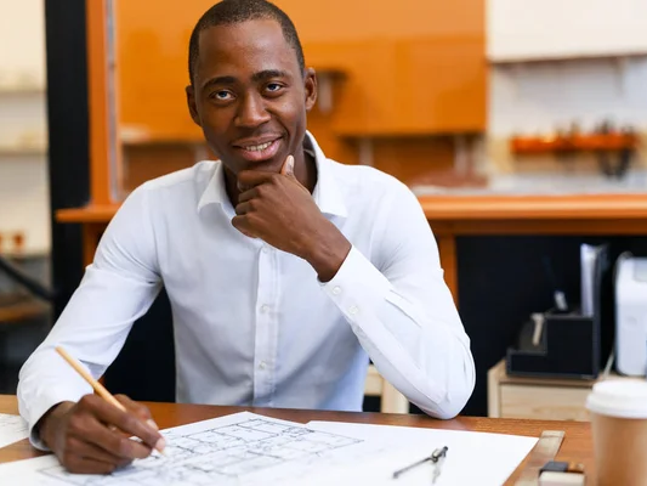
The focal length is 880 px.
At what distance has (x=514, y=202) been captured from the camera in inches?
110

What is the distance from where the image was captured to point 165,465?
1.03 metres

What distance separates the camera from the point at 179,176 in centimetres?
171

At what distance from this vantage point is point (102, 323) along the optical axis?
4.87ft

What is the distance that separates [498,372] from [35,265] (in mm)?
3085

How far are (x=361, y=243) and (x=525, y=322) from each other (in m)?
1.14

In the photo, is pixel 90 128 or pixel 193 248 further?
pixel 90 128

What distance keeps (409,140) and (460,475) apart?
413 centimetres

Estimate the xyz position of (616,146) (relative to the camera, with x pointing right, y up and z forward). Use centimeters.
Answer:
(167, 55, 502)

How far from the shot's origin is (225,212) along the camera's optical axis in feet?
5.24

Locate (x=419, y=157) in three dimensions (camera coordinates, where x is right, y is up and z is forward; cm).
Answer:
(55, 49, 509)

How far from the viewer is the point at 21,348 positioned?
4.06 m

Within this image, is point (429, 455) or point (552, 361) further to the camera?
point (552, 361)

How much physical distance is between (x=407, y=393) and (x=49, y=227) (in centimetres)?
206

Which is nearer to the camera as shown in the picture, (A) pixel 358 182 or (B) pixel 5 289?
(A) pixel 358 182

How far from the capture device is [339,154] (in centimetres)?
480

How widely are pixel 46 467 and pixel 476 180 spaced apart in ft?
11.2

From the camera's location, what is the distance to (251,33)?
1445 millimetres

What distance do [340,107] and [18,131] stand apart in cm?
232

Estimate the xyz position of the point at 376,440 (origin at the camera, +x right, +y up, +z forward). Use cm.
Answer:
(7, -25, 113)

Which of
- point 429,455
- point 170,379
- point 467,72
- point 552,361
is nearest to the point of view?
point 429,455

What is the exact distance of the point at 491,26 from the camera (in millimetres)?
5159

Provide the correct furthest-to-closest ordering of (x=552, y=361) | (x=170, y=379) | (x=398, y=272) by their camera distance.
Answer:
1. (x=170, y=379)
2. (x=552, y=361)
3. (x=398, y=272)
